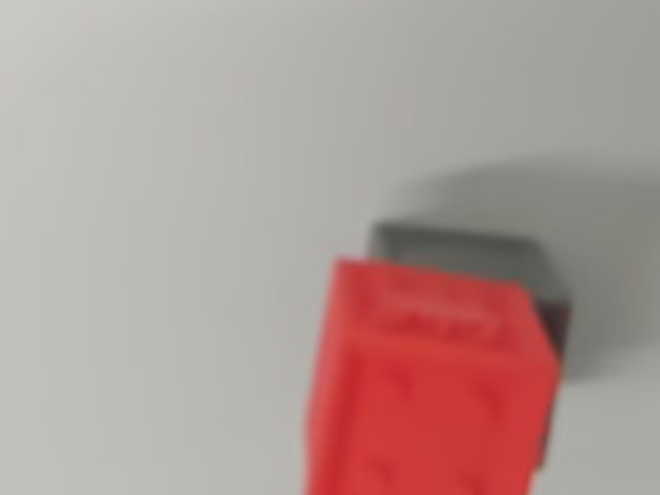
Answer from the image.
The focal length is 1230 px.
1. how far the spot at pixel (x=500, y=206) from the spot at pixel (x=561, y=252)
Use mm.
26 mm
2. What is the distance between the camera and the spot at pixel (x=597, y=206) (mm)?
398 mm
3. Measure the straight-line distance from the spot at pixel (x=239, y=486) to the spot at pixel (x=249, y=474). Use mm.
6 mm
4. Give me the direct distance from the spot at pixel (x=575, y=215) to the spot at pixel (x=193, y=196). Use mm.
123 mm
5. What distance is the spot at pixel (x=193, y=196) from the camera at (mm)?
392 mm
